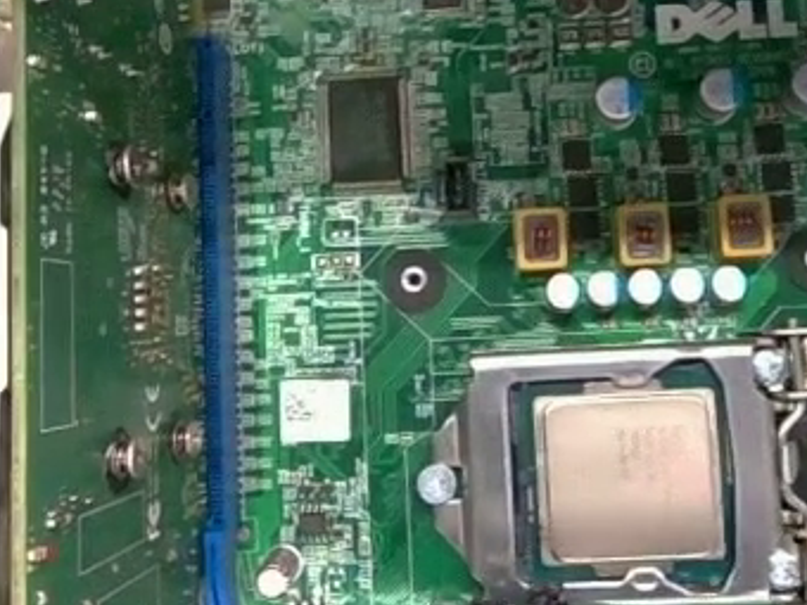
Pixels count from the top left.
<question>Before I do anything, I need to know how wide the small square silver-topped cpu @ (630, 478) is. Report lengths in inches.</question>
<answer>About 1.3 inches.</answer>
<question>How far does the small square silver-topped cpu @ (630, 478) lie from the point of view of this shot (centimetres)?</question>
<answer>It's roughly 16.7 centimetres from the lens.</answer>
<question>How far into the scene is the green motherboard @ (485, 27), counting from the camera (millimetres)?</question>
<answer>Somewhere near 182 millimetres.</answer>
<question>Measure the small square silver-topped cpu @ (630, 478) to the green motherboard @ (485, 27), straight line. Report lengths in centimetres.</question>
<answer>8.9 centimetres or so.</answer>
